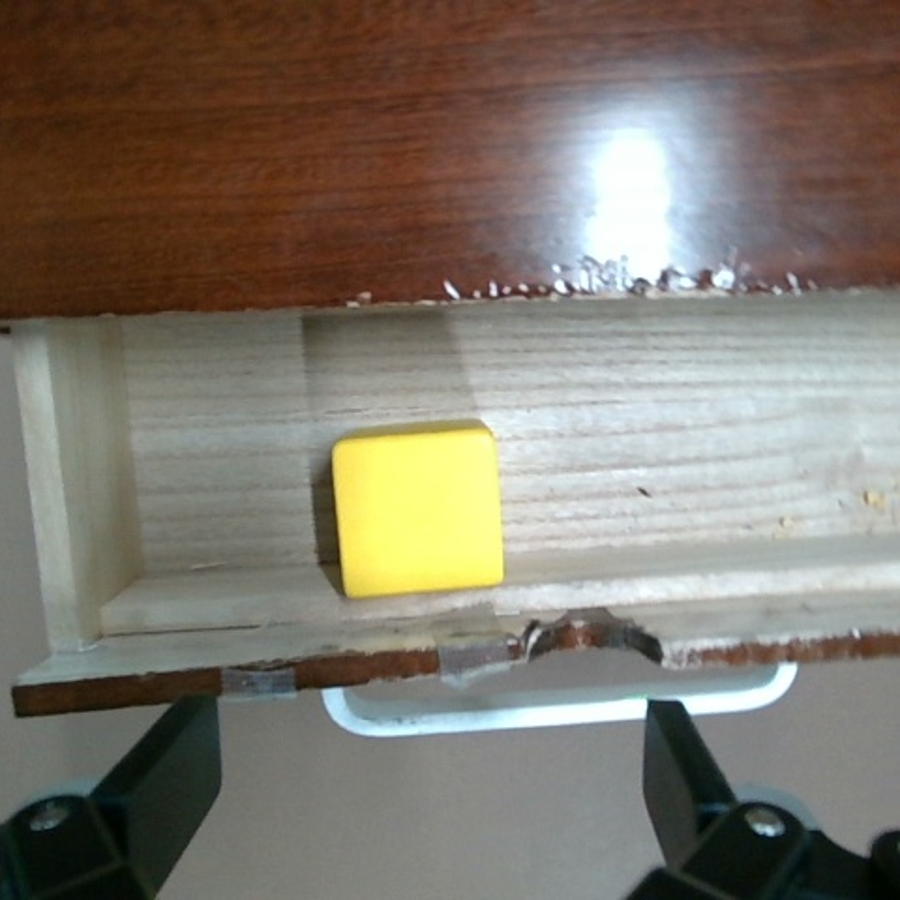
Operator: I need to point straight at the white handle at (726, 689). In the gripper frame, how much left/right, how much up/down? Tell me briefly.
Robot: Go 10.3 cm right and 4.2 cm down.
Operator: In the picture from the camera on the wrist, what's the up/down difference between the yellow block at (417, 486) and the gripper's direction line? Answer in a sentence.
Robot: In the tool frame, the up-or-down offset from the tool line to the yellow block at (417, 486) is 4.2 cm up.
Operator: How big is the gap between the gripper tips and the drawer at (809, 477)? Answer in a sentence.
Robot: The distance from the fingertips to the drawer at (809, 477) is 19.1 cm.
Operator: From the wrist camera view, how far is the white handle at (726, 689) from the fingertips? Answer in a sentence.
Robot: The separation between the fingertips and the white handle at (726, 689) measures 15.3 cm.
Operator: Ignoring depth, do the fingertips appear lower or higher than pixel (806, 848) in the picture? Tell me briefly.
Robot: In the picture, the fingertips appear higher than pixel (806, 848).
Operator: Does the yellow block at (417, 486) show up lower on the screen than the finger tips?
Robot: No.
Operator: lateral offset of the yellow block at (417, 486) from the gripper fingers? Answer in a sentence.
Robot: Seen from the wrist camera, the yellow block at (417, 486) is offset from the fingertips by 1.0 cm left.
